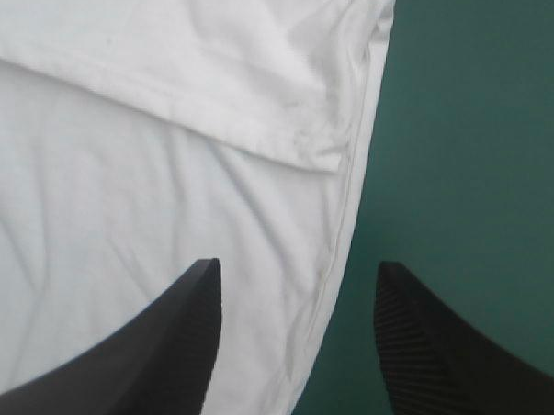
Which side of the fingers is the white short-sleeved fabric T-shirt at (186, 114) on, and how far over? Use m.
Should be 0.07 m to the left.
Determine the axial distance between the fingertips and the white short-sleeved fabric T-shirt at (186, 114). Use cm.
19 cm or so.
